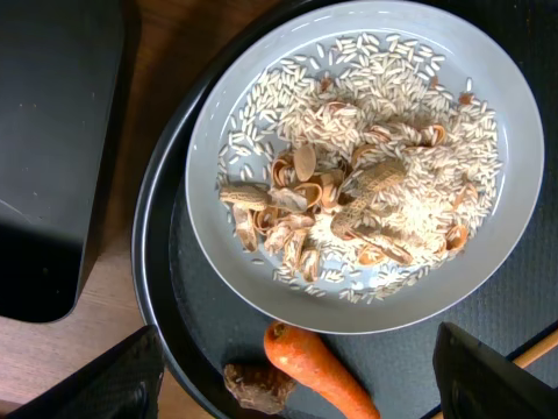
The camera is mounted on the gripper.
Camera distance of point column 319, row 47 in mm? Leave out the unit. 178
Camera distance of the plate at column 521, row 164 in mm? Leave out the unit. 201
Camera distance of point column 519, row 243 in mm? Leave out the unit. 226
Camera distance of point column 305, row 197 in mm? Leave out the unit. 204
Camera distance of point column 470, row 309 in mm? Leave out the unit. 249
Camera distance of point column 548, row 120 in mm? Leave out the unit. 194
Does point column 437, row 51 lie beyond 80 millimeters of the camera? Yes.
